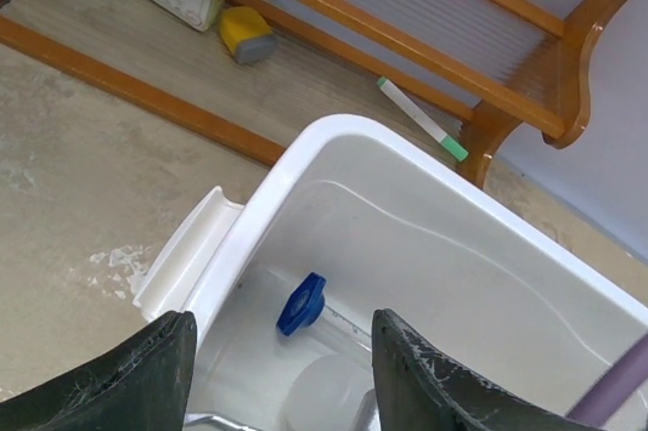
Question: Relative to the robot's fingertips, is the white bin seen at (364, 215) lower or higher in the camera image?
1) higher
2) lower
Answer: 1

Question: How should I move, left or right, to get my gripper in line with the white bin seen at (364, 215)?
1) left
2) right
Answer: 2

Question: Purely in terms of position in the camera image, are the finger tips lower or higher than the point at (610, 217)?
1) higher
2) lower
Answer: 2

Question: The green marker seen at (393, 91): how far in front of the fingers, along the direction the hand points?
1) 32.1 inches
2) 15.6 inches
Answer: 2

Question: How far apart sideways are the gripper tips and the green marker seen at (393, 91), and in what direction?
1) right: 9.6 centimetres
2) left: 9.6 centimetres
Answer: 1

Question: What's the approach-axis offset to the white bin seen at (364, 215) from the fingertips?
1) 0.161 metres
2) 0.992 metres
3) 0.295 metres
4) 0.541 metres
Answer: 1

